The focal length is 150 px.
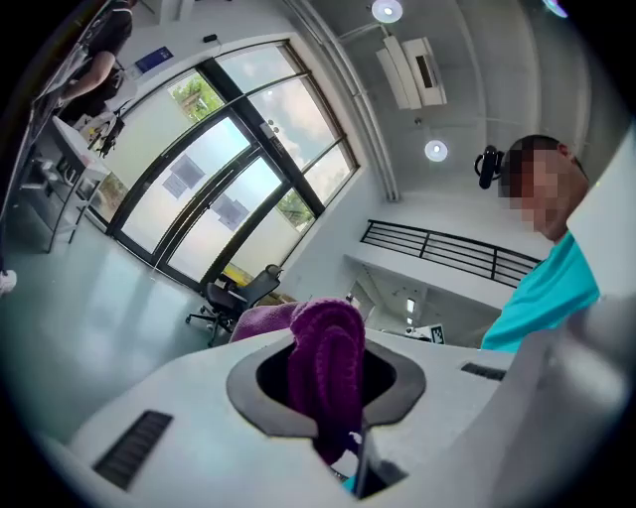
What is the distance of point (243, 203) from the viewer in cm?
220.6

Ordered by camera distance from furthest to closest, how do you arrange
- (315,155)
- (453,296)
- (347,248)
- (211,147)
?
1. (347,248)
2. (315,155)
3. (453,296)
4. (211,147)

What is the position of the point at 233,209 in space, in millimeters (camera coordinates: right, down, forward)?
(-1398, -672, 2113)

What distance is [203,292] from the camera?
6.616 feet

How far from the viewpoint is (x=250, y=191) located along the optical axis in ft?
7.336

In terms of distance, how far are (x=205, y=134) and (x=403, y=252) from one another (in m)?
4.302

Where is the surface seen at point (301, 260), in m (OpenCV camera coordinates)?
(-0.403, 0.156, 2.919)

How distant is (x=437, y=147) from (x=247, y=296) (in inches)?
185.91

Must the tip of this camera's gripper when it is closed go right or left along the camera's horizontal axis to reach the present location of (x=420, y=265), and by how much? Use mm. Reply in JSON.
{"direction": "right", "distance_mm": 1960}

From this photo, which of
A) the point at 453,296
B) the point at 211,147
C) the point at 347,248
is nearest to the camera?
the point at 211,147

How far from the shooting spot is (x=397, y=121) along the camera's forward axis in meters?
3.207

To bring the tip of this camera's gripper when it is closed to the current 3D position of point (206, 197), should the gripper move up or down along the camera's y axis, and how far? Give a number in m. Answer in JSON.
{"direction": "up", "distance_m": 0.842}

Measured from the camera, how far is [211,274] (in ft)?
6.766

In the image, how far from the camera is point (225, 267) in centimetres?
218.0

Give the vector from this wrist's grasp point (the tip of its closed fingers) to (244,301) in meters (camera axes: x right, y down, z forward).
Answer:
(-0.818, 0.459, 1.328)

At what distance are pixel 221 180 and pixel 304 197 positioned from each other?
1.575 meters

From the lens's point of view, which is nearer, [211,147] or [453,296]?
[211,147]

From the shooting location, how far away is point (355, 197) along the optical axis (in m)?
3.624

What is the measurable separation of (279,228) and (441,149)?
402.9cm

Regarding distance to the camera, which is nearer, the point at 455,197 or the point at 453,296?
the point at 453,296

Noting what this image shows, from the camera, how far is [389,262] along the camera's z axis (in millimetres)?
3109

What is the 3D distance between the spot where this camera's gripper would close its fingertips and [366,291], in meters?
5.751

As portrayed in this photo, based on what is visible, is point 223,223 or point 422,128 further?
point 422,128

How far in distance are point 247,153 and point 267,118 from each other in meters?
0.776

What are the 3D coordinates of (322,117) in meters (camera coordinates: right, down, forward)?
(0.005, -3.062, 2.726)

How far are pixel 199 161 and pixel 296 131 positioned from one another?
73.05 inches

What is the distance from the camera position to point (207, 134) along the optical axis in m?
1.503
